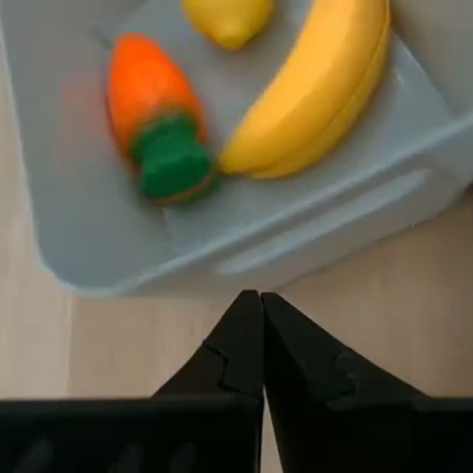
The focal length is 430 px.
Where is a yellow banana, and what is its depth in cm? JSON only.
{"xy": [318, 91], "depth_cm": 15.1}
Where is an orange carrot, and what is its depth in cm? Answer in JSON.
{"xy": [151, 96], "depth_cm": 17.2}
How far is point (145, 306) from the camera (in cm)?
19.1
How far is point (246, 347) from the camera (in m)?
0.075
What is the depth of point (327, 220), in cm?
12.1
